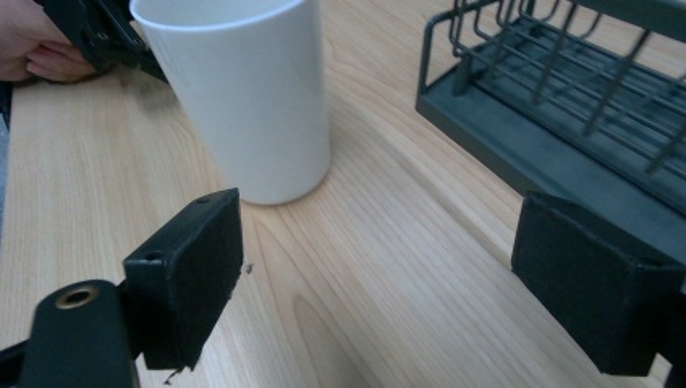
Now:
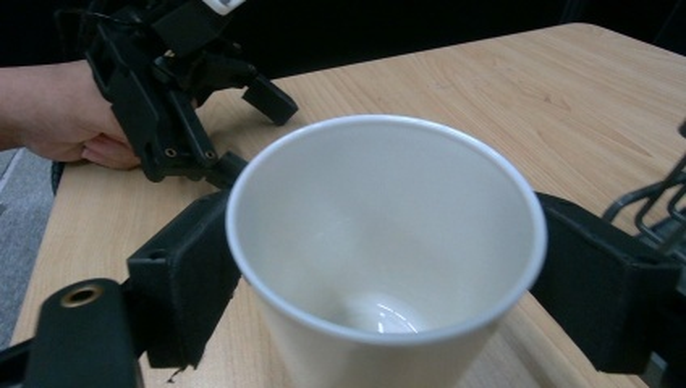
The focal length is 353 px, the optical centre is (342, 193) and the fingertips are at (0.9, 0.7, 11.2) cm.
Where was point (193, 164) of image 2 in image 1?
[125, 49]
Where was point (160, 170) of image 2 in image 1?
[98, 55]
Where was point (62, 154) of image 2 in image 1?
[7, 73]
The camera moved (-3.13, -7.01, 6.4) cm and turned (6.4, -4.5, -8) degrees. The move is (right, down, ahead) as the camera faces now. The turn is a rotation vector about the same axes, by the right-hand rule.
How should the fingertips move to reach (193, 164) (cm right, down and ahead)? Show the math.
Same point in image 1: (125, 49)
Lens distortion: small
Without the rotation = (125, 49) rotated by (-6.4, 4.5, 8) degrees = (187, 74)
Disparity in y = 74 - 164 = -90 px
Pixels from centre = 74 - 193 = -119 px
Depth = (focal length · move down - pixels from centre · move ahead) / disparity = (353 · (-7.01) - (-119) · 6.4) / (-90) = (-2474.53 - (-761.6)) / (-90) = -1712.93 / (-90) = 19.0 cm
Right of the camera = (x - centre x) · depth / focal length = (193 - 342) · 19.0 / 353 = -8.0 cm
Down from the camera = (y - centre y) · depth / focal length = (164 - 193) · 19.0 / 353 = -1.6 cm
From the fingertips = (right, down, depth) - fingertips = (-8.0, -1.6, 19.0) - (0.9, 0.7, 11.2) = (-8.9, -2.3, 7.8) cm
Between the fingers? no
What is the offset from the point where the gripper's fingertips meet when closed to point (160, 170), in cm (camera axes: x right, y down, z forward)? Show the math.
Same point in image 1: (98, 55)
Lens distortion: small
Without the rotation = (98, 55) rotated by (-6.4, 4.5, 8) degrees = (162, 76)
Disparity in y = 76 - 170 = -94 px
Pixels from centre = 76 - 193 = -117 px
Depth = (focal length · move down - pixels from centre · move ahead) / disparity = (353 · (-7.01) - (-117) · 6.4) / (-94) = (-2474.53 - (-748.8)) / (-94) = -1725.73 / (-94) = 18.4 cm
Right of the camera = (x - centre x) · depth / focal length = (160 - 342) · 18.4 / 353 = -9.5 cm
Down from the camera = (y - centre y) · depth / focal length = (170 - 193) · 18.4 / 353 = -1.2 cm
From the fingertips = (right, down, depth) - fingertips = (-9.5, -1.2, 18.4) - (0.9, 0.7, 11.2) = (-10.4, -1.9, 7.2) cm
Between the fingers? no
